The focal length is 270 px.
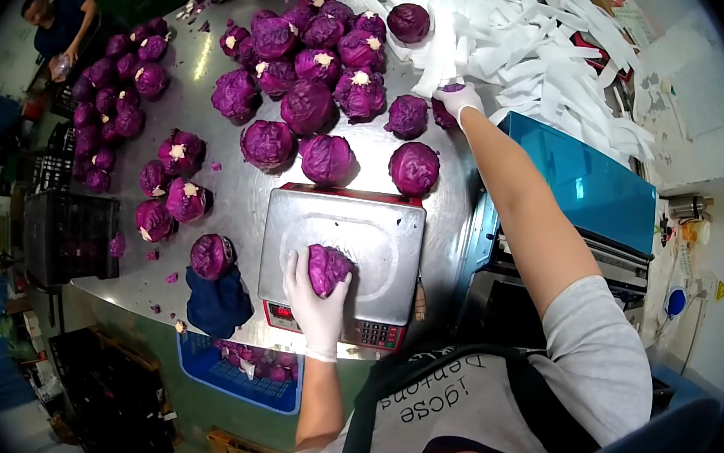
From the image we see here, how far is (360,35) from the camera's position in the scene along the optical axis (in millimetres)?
491

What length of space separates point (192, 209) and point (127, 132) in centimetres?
48.7

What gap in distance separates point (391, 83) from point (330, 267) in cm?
46.7

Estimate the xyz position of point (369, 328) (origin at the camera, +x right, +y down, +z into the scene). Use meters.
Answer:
(0.016, 0.204, 0.509)

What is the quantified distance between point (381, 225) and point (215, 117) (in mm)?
554

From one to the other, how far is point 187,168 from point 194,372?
89.0 centimetres

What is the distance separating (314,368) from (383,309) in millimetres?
167

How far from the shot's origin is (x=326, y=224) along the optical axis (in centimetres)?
48.6

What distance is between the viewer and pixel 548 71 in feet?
1.539

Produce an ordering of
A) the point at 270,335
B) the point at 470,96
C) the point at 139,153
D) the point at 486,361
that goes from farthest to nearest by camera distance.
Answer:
the point at 139,153 → the point at 270,335 → the point at 470,96 → the point at 486,361

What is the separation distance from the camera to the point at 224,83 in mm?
508

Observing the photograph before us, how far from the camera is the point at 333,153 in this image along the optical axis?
0.498 m

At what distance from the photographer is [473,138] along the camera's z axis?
37.0cm

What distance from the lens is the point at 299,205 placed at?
49.1 centimetres

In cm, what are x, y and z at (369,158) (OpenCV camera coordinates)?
(1.6, -15.1, 58.9)

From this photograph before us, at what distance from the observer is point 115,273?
638 millimetres

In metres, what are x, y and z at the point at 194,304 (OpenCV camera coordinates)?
(-0.445, 0.207, 0.591)

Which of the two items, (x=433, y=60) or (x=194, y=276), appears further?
(x=194, y=276)

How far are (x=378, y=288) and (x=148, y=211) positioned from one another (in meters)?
0.602

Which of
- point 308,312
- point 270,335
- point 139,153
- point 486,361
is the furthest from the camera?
point 139,153

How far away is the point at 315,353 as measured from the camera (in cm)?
36.9

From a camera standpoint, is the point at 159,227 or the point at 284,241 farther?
the point at 159,227

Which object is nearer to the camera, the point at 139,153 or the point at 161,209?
the point at 161,209
